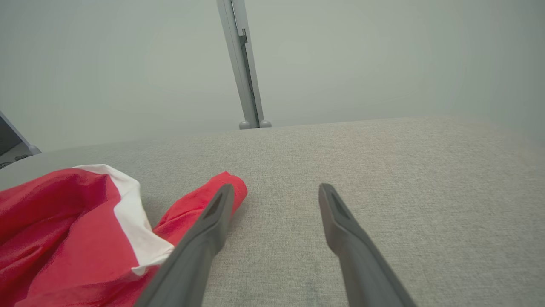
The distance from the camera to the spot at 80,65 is 65.5 centimeters.
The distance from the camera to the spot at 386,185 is 23.0 centimeters.
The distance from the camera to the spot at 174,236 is 16.3 centimeters.
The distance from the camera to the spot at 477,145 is 27.5 centimeters.
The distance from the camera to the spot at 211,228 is 7.7 centimeters.
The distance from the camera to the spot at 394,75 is 57.5 centimeters.
